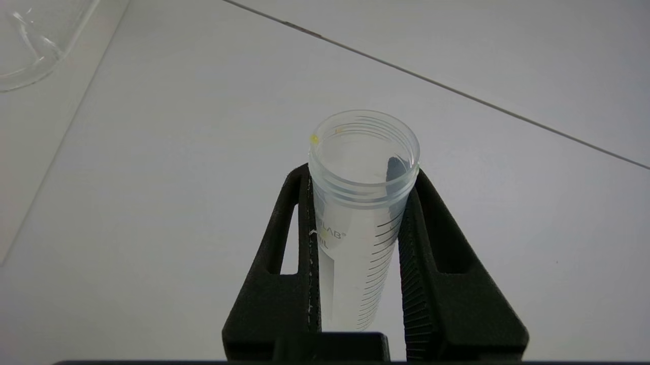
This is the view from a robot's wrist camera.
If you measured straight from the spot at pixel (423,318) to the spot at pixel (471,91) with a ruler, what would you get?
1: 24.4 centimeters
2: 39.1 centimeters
2
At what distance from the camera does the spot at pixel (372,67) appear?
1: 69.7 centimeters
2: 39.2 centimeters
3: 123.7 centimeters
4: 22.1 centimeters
2
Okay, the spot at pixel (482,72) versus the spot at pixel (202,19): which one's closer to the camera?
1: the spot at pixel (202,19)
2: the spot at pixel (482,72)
1
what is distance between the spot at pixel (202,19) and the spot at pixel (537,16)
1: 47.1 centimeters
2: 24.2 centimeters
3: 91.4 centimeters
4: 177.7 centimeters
1
